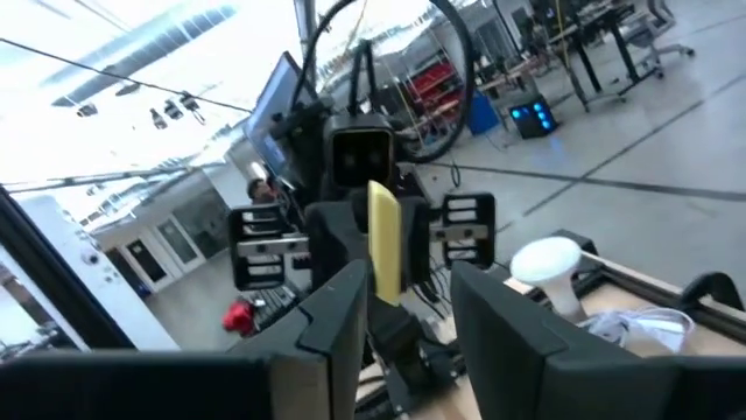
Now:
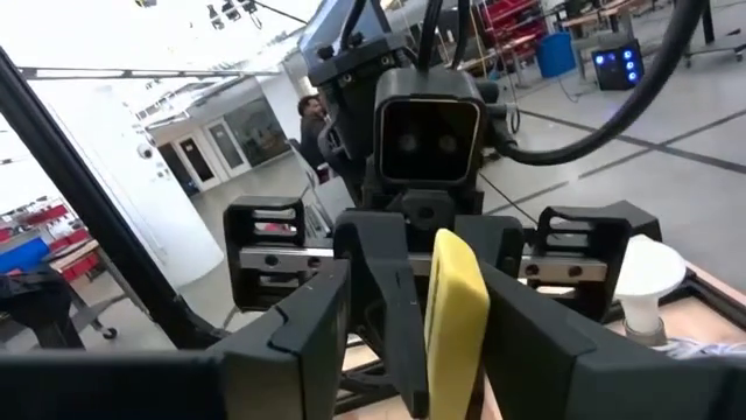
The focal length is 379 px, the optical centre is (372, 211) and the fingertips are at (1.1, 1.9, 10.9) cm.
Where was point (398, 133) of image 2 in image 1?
[342, 154]
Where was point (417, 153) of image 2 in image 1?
[355, 167]
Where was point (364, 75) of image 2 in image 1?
[307, 127]
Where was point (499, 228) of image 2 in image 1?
[413, 204]
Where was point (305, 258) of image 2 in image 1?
[286, 244]
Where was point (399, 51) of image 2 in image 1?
[331, 108]
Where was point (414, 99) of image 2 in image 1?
[349, 130]
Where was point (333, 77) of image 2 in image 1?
[287, 130]
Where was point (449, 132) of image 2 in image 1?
[375, 150]
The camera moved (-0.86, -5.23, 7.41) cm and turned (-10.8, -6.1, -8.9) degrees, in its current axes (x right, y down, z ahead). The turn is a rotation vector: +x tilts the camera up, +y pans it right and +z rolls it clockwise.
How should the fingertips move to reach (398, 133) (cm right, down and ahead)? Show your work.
In image 1: (342, 154)
Lens distortion: small
Without the rotation = (342, 154) rotated by (10.8, 6.1, 8.9) degrees = (397, 77)
Shift in y = 77 - 133 = -56 px
Pixels from centre = 77 - 211 = -134 px
Depth = (focal length * move down - pixels from centre * move ahead) / shift = (379 * (-5.23) - (-134) * 7.41) / (-56) = (-1982.17 - (-992.94)) / (-56) = -989.23 / (-56) = 17.7 cm
Right of the camera = (x - centre x) * depth / focal length = (398 - 372) * 17.7 / 379 = 1.2 cm
Down from the camera = (y - centre y) * depth / focal length = (133 - 211) * 17.7 / 379 = -3.6 cm
Offset = (right, down, depth) - fingertips = (1.2, -3.6, 17.7) - (1.1, 1.9, 10.9) = (0.1, -5.5, 6.8) cm
If I closed now, would that point be between the fingertips? no
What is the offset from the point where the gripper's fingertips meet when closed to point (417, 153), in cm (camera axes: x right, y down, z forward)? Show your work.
In image 1: (355, 167)
Lens distortion: small
Without the rotation = (355, 167) rotated by (10.8, 6.1, 8.9) degrees = (409, 93)
Shift in y = 93 - 153 = -60 px
Pixels from centre = 93 - 211 = -118 px
Depth = (focal length * move down - pixels from centre * move ahead) / shift = (379 * (-5.23) - (-118) * 7.41) / (-60) = (-1982.17 - (-874.38)) / (-60) = -1107.79 / (-60) = 18.5 cm
Right of the camera = (x - centre x) * depth / focal length = (417 - 372) * 18.5 / 379 = 2.2 cm
Down from the camera = (y - centre y) * depth / focal length = (153 - 211) * 18.5 / 379 = -2.8 cm
Offset = (right, down, depth) - fingertips = (2.2, -2.8, 18.5) - (1.1, 1.9, 10.9) = (1.1, -4.7, 7.6) cm
If I closed now, would that point be between the fingertips? no
